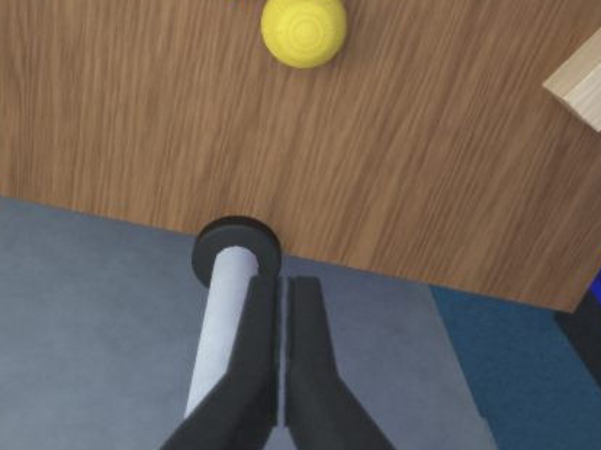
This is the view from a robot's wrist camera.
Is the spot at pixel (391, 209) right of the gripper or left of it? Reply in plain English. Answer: right
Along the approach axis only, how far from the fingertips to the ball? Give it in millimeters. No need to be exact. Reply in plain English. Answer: 288 millimeters forward.
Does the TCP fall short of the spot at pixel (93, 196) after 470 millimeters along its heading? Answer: no
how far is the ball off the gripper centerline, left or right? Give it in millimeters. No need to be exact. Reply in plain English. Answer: My estimate is 9 millimeters right.
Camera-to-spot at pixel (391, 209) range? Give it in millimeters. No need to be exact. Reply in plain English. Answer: Around 510 millimeters.
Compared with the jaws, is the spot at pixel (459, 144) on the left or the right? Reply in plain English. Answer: My answer: right.
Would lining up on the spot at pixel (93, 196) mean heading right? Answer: no
